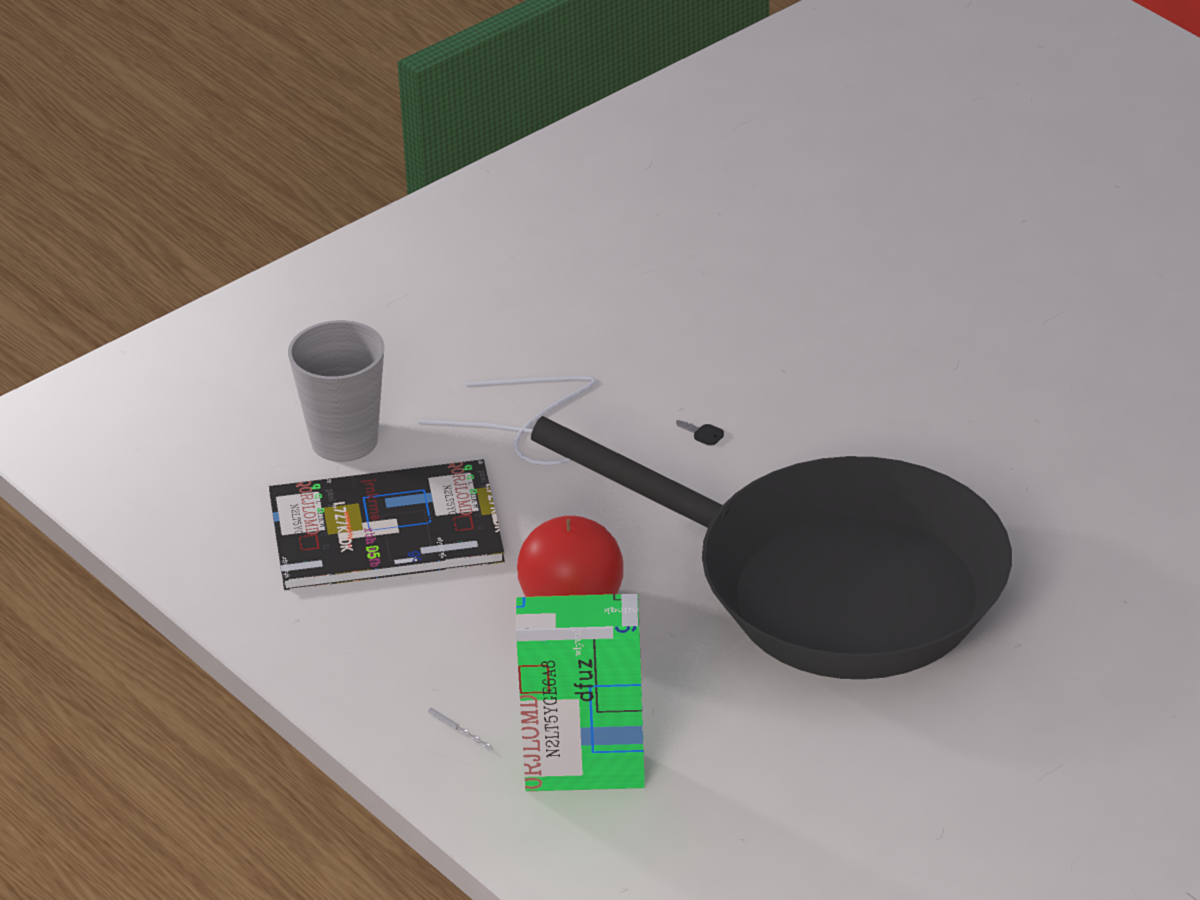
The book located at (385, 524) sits 3.24 m from the camera.
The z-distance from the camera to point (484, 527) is 3.24 m.
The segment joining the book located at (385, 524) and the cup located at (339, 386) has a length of 0.12 m.
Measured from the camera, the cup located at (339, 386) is 3.26 m away.
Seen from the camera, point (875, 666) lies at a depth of 3.07 m.
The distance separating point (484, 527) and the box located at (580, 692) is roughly 0.32 m.
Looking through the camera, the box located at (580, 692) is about 2.95 m away.
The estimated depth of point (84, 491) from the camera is 3.30 m.
